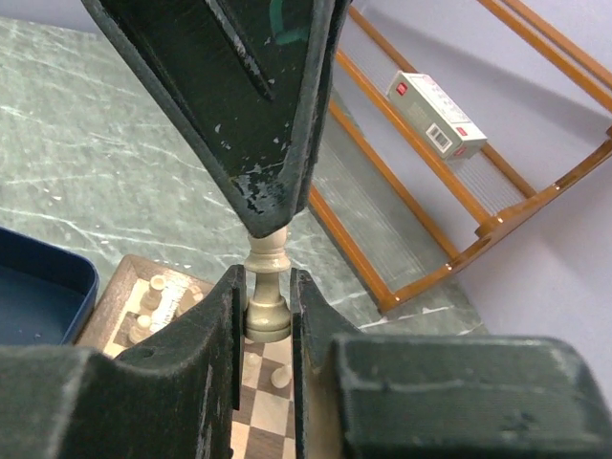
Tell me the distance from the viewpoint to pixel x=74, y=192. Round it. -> 0.41m
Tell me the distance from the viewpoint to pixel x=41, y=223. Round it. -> 0.38m
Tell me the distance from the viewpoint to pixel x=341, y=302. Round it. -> 0.48m
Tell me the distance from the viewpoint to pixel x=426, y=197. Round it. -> 0.65m
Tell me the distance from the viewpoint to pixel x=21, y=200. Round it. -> 0.38m
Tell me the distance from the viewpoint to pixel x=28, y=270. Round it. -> 0.33m
